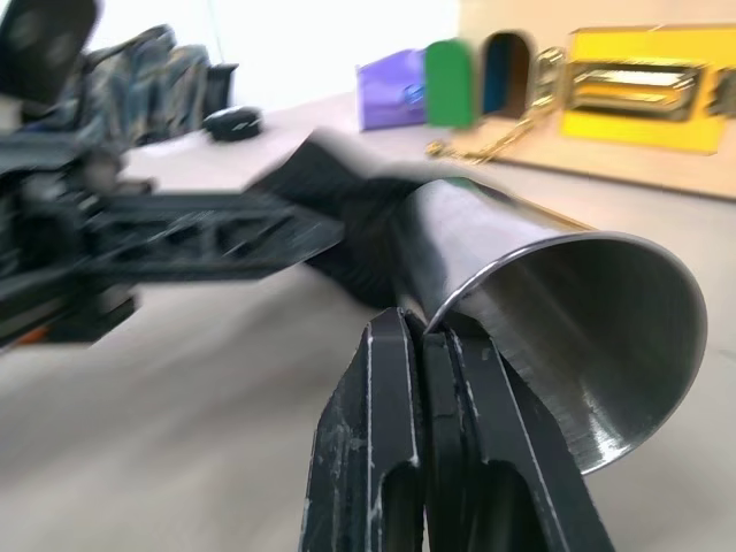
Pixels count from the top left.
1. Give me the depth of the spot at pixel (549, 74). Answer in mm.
Estimated at 318 millimetres.
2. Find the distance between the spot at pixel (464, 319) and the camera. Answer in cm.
I'd say 8 centimetres.
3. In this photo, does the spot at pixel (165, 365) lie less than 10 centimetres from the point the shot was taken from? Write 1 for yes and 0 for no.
0
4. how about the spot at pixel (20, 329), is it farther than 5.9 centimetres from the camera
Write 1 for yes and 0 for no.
1
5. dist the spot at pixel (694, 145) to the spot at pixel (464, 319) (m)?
roughly 0.28 metres
